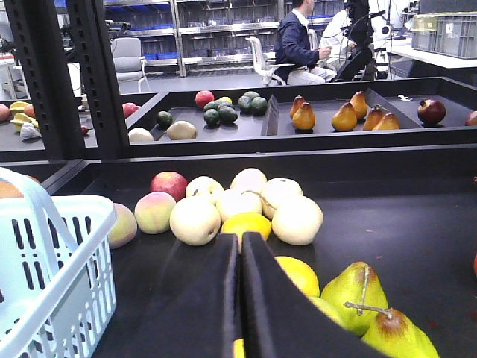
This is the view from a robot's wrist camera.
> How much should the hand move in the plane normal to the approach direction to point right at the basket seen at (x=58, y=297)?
15.3 cm left; 14.8 cm down.
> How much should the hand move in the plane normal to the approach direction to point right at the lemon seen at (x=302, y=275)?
8.2 cm right; 21.5 cm down.
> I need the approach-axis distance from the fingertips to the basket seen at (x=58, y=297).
~16.0 cm.
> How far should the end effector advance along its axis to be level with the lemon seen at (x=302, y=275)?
~27.4 cm.
